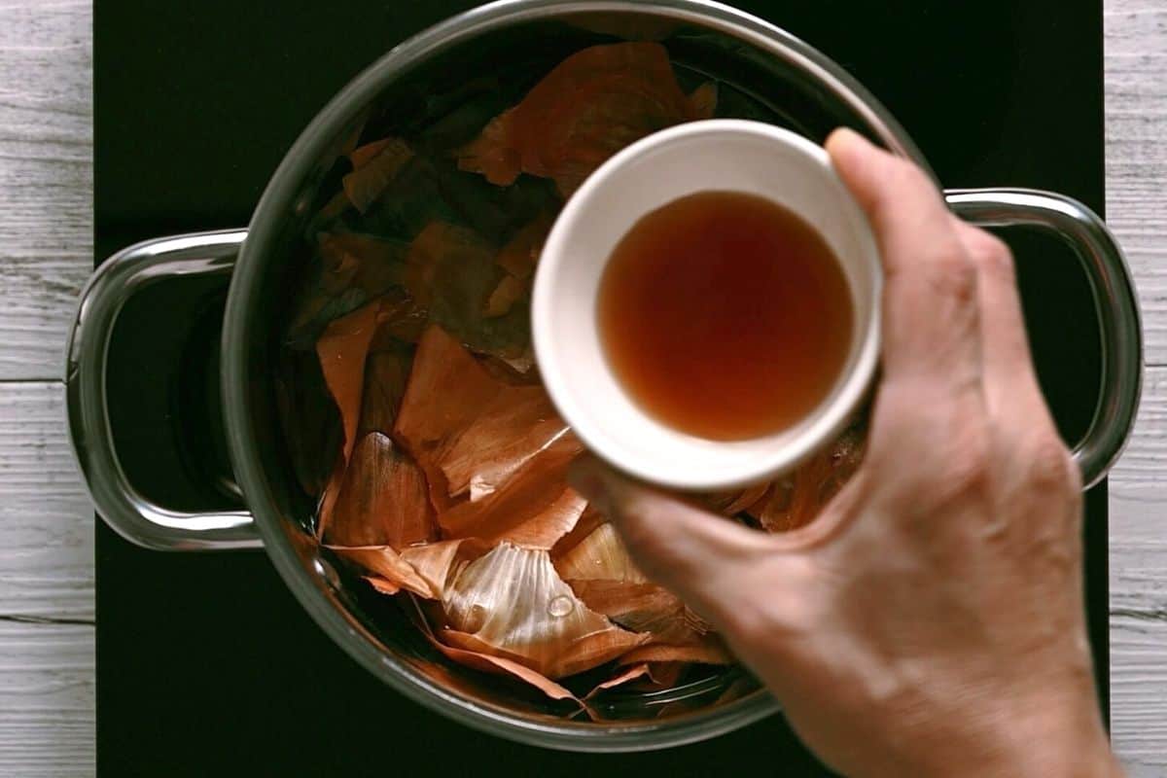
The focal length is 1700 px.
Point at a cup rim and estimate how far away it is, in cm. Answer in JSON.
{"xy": [622, 434], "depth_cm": 39.6}
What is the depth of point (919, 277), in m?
0.360
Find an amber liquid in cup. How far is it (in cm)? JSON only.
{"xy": [725, 315], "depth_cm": 43.2}
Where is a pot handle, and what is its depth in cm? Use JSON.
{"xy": [93, 393], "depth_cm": 42.9}
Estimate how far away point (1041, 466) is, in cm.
38.0
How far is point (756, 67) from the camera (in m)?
0.447
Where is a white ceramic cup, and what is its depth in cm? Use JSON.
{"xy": [590, 256], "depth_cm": 40.6}
